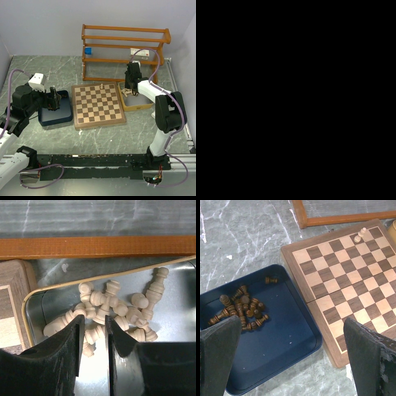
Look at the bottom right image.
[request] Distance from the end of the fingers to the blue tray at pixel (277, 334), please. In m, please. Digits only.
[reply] 0.225
